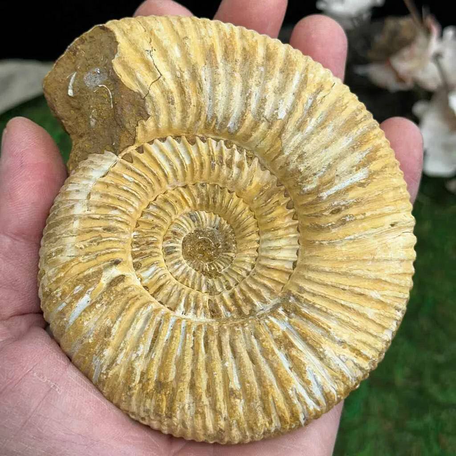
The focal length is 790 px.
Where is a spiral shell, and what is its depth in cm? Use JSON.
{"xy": [221, 230], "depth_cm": 21.6}
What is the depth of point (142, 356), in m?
0.204
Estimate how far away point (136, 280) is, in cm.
21.0
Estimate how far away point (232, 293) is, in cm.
21.2
